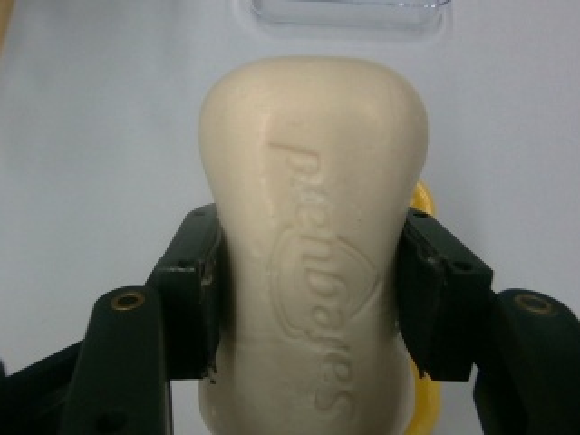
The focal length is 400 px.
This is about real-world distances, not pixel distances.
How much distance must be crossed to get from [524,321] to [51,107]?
0.257 meters

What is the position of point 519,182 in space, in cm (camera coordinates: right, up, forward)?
(14.4, 2.2, 25.6)

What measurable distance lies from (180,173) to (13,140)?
0.327 feet

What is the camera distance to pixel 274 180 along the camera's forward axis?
0.214ft

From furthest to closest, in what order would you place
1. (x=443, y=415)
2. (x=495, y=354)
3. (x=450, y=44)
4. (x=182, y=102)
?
(x=450, y=44), (x=182, y=102), (x=443, y=415), (x=495, y=354)

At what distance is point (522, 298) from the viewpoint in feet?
0.229

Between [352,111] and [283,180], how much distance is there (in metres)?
0.016

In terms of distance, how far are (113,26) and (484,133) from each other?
0.249m

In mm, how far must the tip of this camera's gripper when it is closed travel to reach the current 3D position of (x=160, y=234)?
129

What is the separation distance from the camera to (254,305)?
0.229ft

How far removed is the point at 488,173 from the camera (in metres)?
0.254

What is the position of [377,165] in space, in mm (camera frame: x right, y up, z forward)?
(15, 9, 67)

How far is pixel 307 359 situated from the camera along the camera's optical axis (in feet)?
0.225

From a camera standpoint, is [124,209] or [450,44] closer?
[124,209]

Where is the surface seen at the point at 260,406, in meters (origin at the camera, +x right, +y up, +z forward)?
(-0.006, -0.034, 0.071)

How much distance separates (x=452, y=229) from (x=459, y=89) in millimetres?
96

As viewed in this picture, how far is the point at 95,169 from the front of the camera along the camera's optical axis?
22.2 centimetres

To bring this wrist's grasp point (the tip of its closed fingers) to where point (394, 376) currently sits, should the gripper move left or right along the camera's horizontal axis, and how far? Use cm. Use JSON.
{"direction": "right", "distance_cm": 1.8}

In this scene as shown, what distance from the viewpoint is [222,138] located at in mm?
71

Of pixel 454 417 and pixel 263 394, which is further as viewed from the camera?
pixel 454 417

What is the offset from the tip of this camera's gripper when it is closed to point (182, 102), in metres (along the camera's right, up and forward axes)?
(-0.068, 0.077, 0.126)

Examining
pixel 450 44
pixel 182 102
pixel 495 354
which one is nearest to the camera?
pixel 495 354

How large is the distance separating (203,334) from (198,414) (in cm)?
15.8

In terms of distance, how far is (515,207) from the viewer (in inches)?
9.87

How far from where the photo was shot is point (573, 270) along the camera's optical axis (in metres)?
0.246

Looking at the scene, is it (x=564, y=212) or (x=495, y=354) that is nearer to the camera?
(x=495, y=354)

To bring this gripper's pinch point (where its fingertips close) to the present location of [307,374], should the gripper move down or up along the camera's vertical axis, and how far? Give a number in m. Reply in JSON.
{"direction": "down", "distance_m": 0.021}
